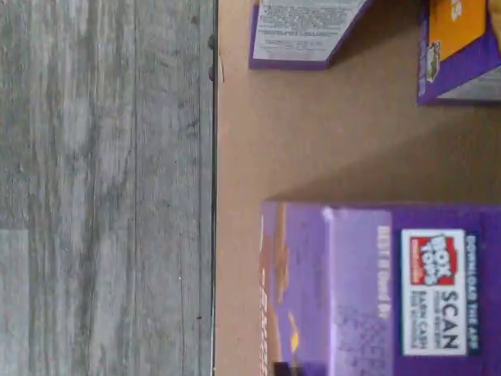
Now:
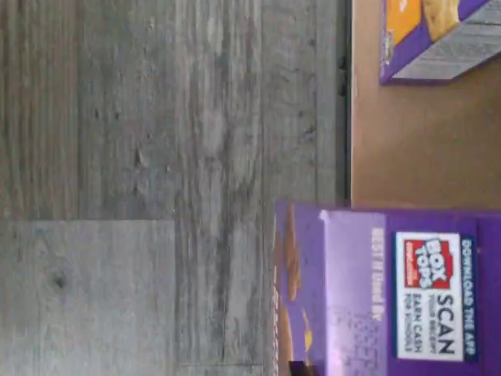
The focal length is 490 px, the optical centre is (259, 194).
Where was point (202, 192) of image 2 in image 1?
[63, 195]
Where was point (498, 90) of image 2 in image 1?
[392, 74]
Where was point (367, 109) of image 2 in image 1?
[235, 97]
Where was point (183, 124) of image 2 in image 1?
[40, 115]
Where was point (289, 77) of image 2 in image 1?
[167, 61]
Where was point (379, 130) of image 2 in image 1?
[249, 121]
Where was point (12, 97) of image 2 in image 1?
out of view
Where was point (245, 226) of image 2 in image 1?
[114, 235]
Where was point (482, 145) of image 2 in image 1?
[373, 140]
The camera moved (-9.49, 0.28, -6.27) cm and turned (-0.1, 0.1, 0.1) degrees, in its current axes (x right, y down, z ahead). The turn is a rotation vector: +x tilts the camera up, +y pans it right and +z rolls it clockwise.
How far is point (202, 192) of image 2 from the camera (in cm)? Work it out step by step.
In image 1: (63, 195)
Lens distortion: small
Without the rotation = (63, 195) rotated by (0.1, -0.1, -0.1) degrees = (62, 194)
Disparity in x = 62 − 202 = -140 px
Pixels from centre = 62 − 259 = -197 px
Depth = (focal length × move right − pixels from centre × move ahead) / disparity = (490 × (-9.49) − (-197) × (-6.27)) / (-140) = (-4650.1 − 1235.19) / (-140) = -5885.29 / (-140) = 42.0 cm
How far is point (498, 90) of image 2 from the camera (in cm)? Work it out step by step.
In image 1: (392, 74)
Lens distortion: small
Without the rotation = (392, 74) rotated by (0.1, -0.1, -0.1) degrees = (391, 73)
Disparity in x = 391 − 498 = -107 px
Pixels from centre = 391 − 259 = 132 px
Depth = (focal length × move right − pixels from centre × move ahead) / disparity = (490 × (-9.49) − 132 × (-6.27)) / (-107) = (-4650.1 − (-827.64)) / (-107) = -3822.46 / (-107) = 35.7 cm
